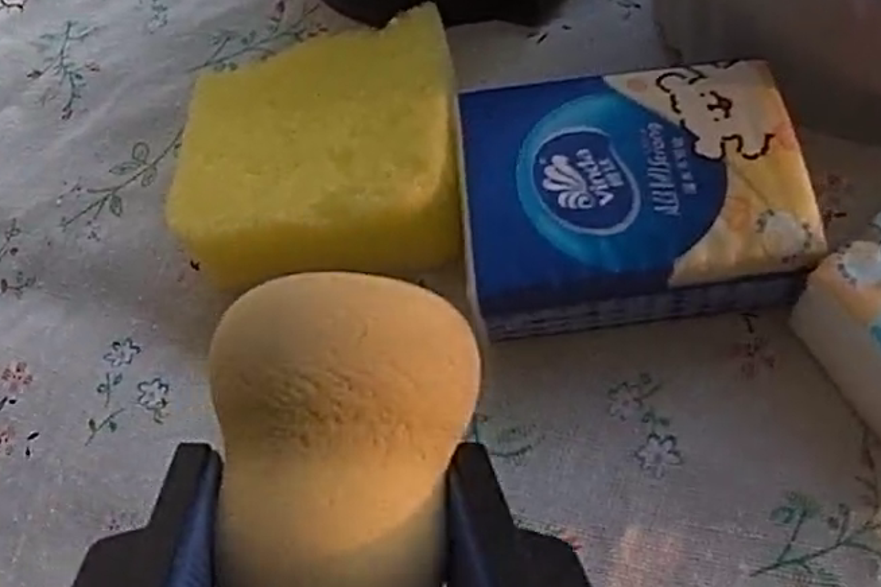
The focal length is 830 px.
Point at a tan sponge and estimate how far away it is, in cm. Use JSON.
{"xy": [338, 403], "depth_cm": 10.8}
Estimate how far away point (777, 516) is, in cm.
14.0
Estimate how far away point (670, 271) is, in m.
0.149
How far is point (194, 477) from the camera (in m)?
0.110
